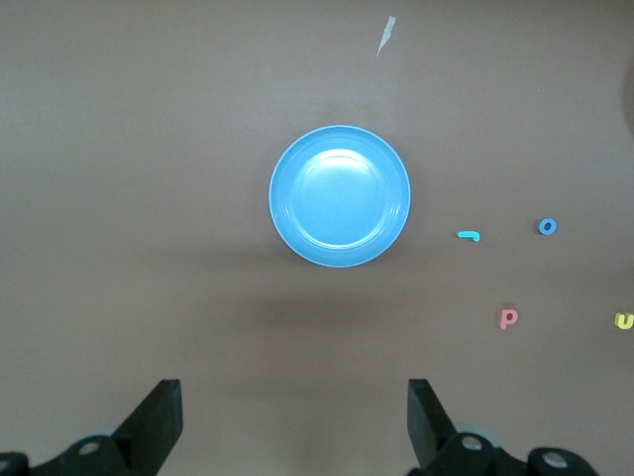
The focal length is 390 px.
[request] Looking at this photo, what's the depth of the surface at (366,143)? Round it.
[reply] 53 centimeters.
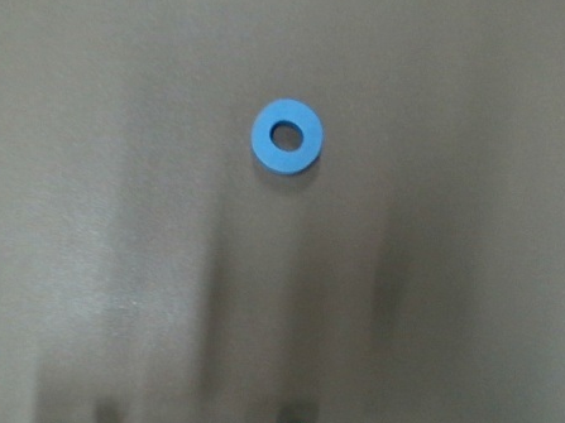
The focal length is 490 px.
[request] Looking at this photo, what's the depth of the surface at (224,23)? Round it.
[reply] 18 centimeters.
